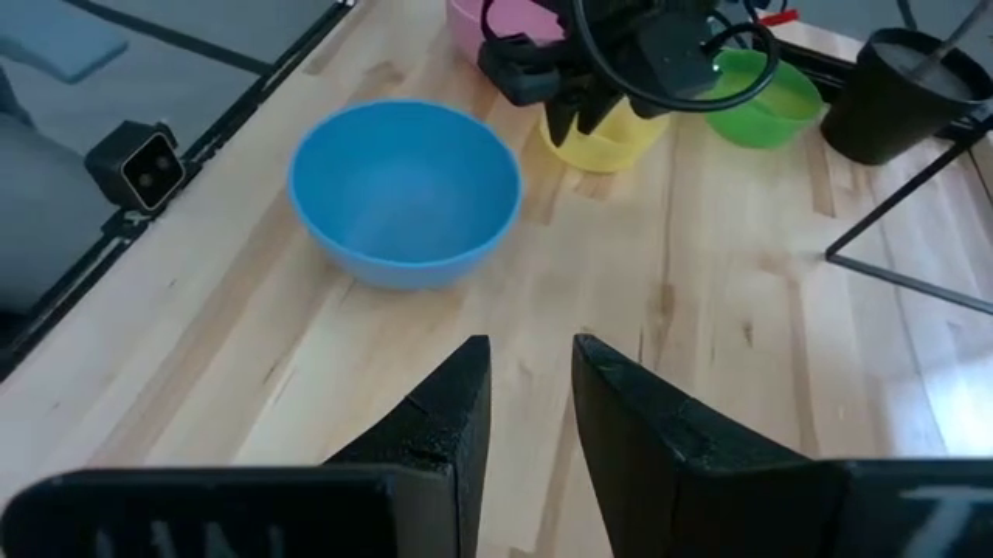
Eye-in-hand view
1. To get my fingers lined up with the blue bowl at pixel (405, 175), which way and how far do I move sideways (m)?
0.081 m to the left.
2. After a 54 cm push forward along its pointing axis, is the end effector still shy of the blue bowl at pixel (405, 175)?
No.
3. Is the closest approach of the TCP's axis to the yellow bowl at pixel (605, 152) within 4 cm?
No.
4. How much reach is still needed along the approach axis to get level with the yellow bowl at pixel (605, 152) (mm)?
Around 362 mm.
